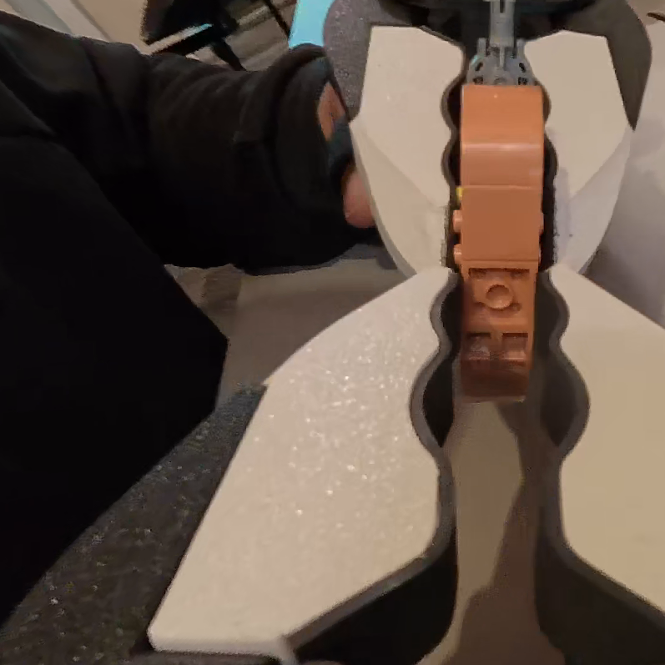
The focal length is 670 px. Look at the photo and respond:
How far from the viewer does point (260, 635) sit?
0.220 ft

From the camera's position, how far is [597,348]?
0.096 m

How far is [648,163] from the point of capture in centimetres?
27.0

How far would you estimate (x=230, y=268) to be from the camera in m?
0.431

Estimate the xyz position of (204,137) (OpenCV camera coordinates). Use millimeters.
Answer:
(-59, -102, 374)

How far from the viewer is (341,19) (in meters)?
0.199

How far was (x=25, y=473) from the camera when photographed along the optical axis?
0.874 ft

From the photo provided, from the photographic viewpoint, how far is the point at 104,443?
298 mm

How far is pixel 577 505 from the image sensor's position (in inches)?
2.85

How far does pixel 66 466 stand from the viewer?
0.919 feet
